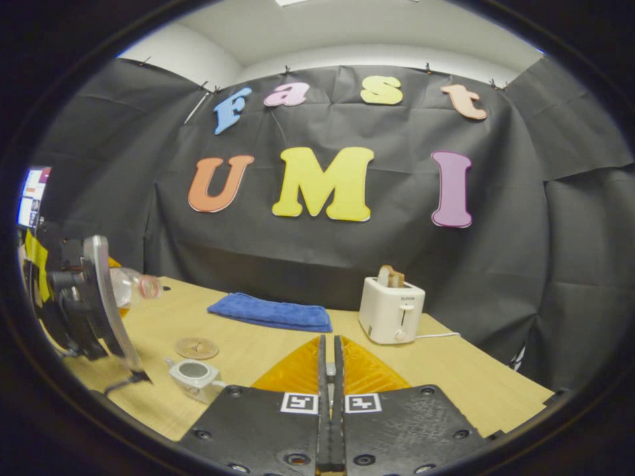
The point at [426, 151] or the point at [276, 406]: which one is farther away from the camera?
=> point at [426, 151]
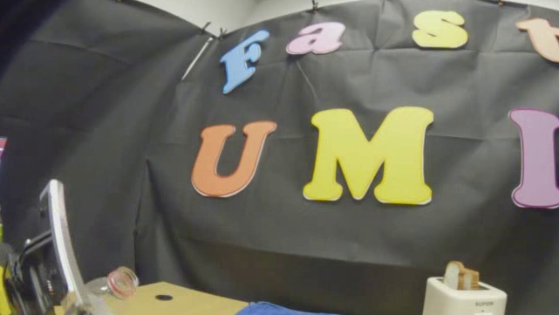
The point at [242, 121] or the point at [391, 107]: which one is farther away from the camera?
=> point at [242, 121]
